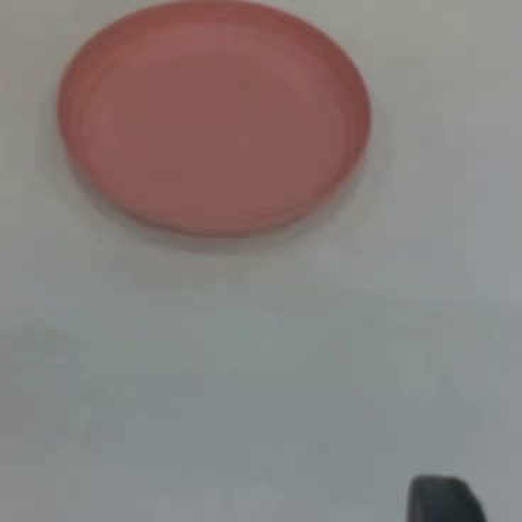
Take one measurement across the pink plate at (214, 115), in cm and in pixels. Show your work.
Real size ≈ 20.3 cm
Opposite edges: (58, 117), (369, 117)
Size in pixels = 369 - 58 = 311 px
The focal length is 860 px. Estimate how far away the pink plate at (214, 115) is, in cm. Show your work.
Distance = focal length * real size / size in pixels = 860 * 20.3 / 311 = 56.1 cm
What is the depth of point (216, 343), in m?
0.49
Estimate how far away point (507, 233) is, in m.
0.54
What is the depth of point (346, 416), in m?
0.47
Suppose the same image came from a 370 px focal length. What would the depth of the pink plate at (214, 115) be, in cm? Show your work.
Distance = focal length * real size / size in pixels = 370 * 20.3 / 311 = 24.2 cm
